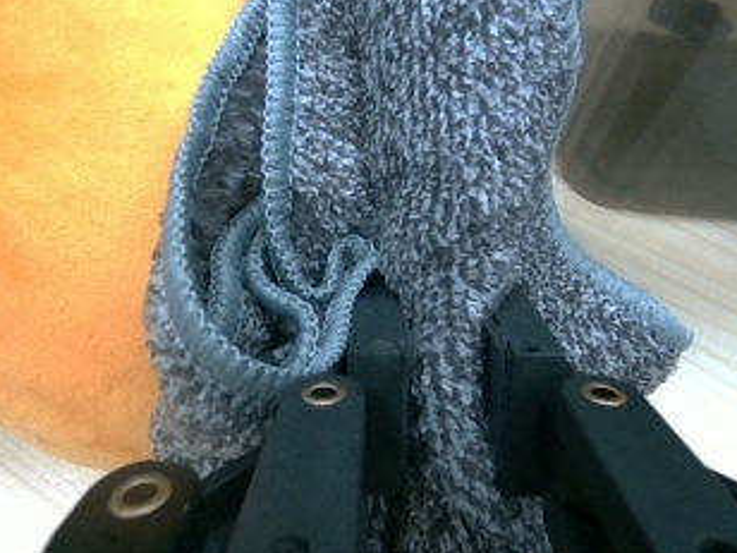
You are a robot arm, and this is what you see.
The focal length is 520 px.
the grey cloth @ <441, 171> / the surface at <558, 175> distance ... 16.2 centimetres
the grey cloth @ <441, 171> camera depth ... 8.5 centimetres
dist the surface at <49, 204> to the surface at <467, 515> ... 9.8 centimetres
sensor-to-surface at <297, 398> distance ... 6.8 centimetres
the surface at <558, 175> camera distance ... 22.7 centimetres
dist the surface at <623, 46> to the surface at <295, 204> ... 13.4 centimetres
